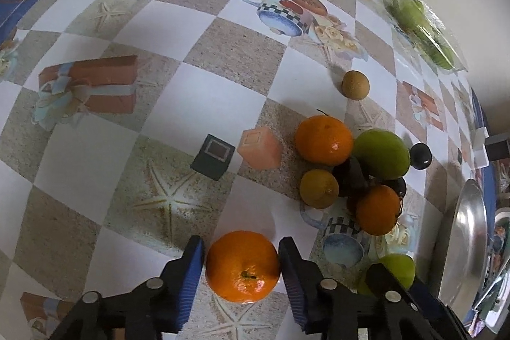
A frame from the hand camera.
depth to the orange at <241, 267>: 10.3cm
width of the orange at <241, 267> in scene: 3.8cm
